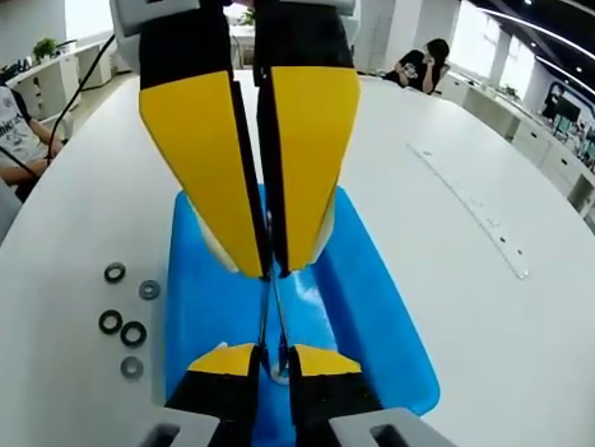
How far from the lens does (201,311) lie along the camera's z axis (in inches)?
6.45

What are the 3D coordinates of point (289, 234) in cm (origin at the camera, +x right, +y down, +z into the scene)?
(-0.2, 0.3, 6.1)

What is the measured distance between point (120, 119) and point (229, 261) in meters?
0.465

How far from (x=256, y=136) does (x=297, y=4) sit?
0.314 meters

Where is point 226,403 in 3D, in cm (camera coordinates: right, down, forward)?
(-1.9, 5.2, 6.3)

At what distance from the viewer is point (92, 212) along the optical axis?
0.212 meters

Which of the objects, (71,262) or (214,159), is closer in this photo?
(214,159)

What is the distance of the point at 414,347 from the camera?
0.381ft

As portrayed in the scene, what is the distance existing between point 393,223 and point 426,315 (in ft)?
0.344

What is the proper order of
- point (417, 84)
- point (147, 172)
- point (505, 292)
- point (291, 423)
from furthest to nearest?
point (417, 84)
point (147, 172)
point (505, 292)
point (291, 423)

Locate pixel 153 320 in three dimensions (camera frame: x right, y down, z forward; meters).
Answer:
(-0.095, 0.065, 0.154)

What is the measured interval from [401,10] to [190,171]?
4646 millimetres

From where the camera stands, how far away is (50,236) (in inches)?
7.03

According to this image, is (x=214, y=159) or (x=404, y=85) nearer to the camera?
(x=214, y=159)

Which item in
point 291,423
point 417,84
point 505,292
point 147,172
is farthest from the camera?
point 417,84

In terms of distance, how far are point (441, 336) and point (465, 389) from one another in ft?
0.162

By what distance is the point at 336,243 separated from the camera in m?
0.198

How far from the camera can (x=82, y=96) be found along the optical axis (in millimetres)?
2571

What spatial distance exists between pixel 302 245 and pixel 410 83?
7.623ft

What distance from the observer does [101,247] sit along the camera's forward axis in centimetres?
18.5

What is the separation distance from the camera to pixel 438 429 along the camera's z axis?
122 millimetres

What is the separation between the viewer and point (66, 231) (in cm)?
18.8

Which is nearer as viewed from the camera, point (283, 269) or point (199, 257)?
point (283, 269)
